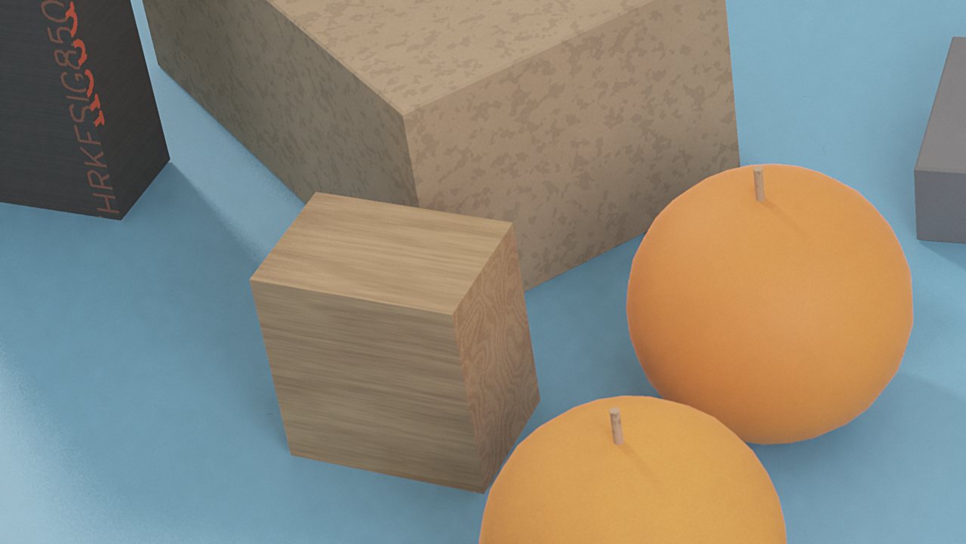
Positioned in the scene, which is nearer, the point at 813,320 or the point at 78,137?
the point at 813,320

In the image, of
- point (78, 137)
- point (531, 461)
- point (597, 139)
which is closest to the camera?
point (531, 461)

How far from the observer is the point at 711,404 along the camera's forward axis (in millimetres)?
718

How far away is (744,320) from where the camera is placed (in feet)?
2.308

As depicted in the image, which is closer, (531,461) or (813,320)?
(531,461)

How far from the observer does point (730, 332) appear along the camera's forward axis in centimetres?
70.5

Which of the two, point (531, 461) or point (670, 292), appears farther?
point (670, 292)

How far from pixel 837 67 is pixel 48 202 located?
0.883 feet

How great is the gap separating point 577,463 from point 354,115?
0.603ft

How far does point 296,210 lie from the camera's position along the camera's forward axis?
0.870m

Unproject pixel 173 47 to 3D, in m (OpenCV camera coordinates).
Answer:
(-0.108, -0.078, 0.925)

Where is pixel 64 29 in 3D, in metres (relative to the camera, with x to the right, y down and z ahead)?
(-0.132, -0.076, 0.833)

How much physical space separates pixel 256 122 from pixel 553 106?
13.3cm

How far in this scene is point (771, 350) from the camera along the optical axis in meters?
0.704

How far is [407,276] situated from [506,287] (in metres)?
0.032

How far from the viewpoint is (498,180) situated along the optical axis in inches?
31.14

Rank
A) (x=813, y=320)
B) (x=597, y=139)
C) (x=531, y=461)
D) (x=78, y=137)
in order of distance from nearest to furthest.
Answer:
(x=531, y=461) < (x=813, y=320) < (x=597, y=139) < (x=78, y=137)

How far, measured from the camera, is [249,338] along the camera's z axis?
820mm

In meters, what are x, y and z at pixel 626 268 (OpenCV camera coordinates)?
(0.044, -0.001, 0.823)

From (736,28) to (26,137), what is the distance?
0.247 m

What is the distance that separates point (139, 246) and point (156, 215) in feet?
0.055

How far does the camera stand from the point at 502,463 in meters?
0.759

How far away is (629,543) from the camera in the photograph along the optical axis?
636 millimetres
